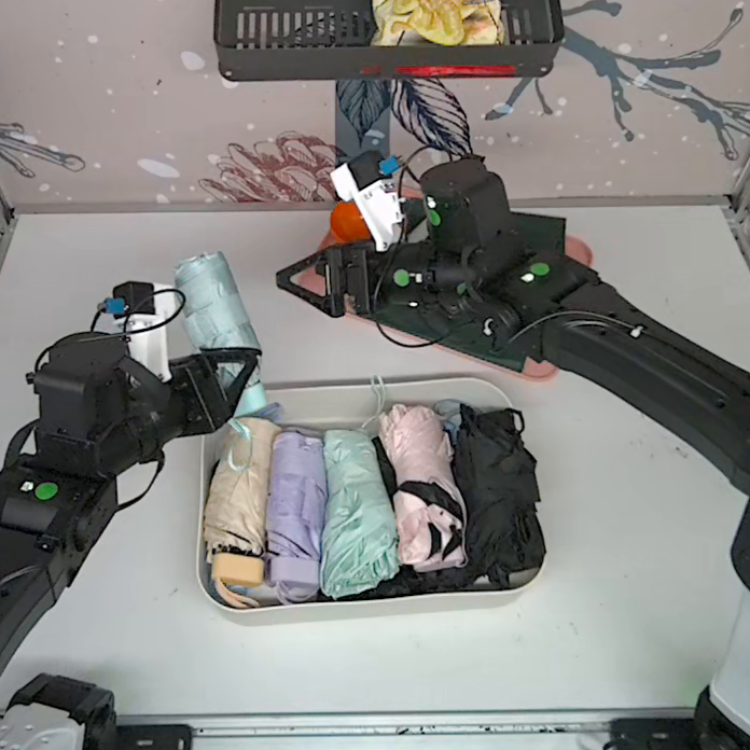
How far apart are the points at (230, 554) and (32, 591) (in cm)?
32.1
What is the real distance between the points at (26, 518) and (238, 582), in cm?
31.7
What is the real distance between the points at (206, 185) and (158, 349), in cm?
60.2
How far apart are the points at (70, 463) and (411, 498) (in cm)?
35.7
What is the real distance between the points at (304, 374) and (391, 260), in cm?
35.2
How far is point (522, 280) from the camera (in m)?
0.62
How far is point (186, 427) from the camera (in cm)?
69.2
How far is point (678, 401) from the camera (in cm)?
52.4
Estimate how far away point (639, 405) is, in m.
0.56
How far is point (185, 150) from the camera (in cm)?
121.0
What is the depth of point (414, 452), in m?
0.85
